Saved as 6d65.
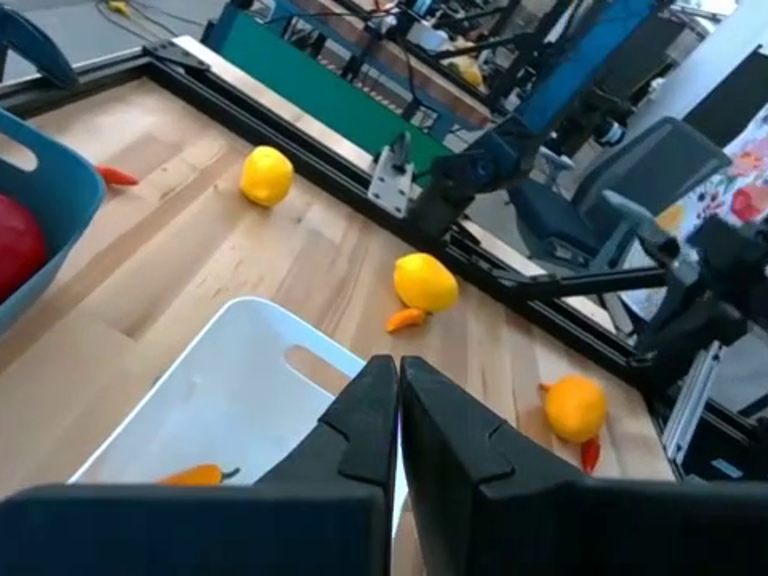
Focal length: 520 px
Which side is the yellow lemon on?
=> right
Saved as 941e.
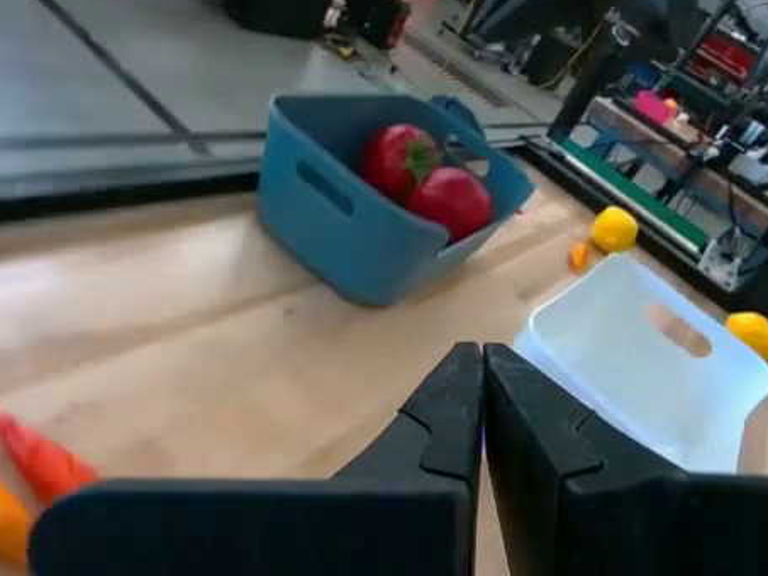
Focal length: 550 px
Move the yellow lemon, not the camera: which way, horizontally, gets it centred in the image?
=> left
